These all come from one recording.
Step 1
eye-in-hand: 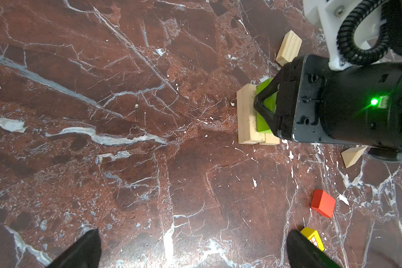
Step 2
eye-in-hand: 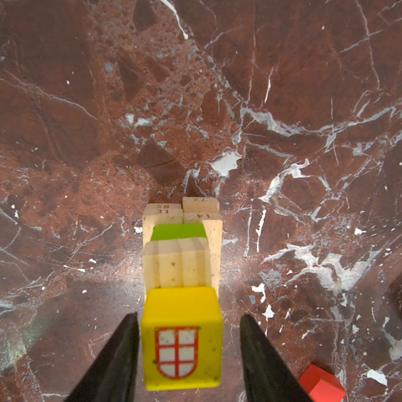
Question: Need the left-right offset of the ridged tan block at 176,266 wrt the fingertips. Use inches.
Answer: From here, 0.2 inches left.

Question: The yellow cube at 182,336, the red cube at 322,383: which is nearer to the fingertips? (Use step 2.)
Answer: The closer one is the yellow cube.

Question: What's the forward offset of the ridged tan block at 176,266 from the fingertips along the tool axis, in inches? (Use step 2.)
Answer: 0.5 inches forward.

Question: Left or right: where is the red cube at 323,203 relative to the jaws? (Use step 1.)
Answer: Right!

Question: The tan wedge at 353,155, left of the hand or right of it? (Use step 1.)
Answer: The tan wedge at 353,155? right.

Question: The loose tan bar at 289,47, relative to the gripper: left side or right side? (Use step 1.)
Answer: Hmm, right.

